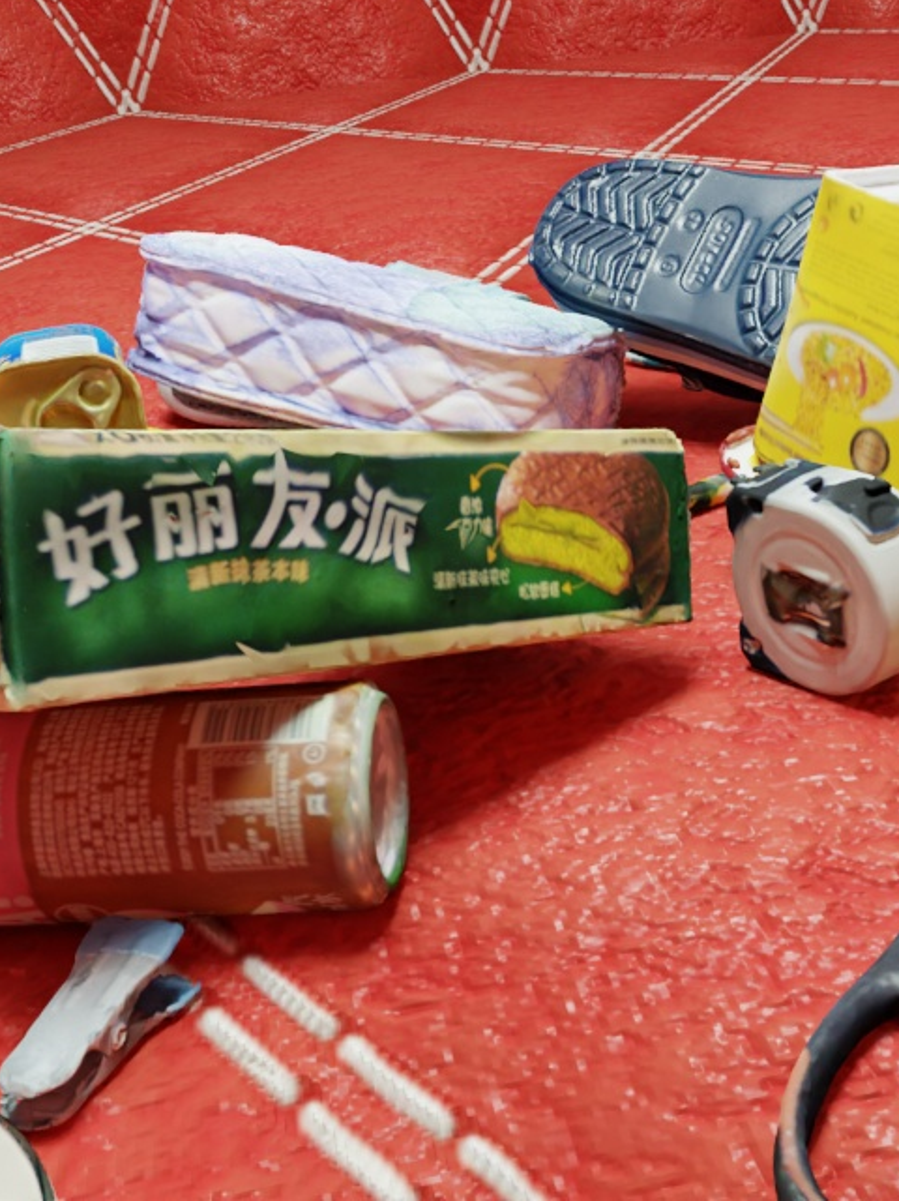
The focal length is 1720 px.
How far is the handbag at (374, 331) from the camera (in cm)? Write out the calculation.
Edge pixels: (135, 324), (622, 343)
True span parallel to the image plane: about 20.5 cm
Apparent span = sqrt((622 - 135)^2 + (343 - 324)^2) = 487 px
Depth = focal length * true span / apparent span = 1720 * 20.5 / 487 = 72.4 cm
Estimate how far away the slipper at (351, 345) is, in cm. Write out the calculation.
Edge pixels: (136, 322), (571, 364)
True span parallel to the image plane: about 21.7 cm
Apparent span = sqrt((571 - 136)^2 + (364 - 322)^2) = 437 px
Depth = focal length * true span / apparent span = 1720 * 21.7 / 437 = 85.4 cm
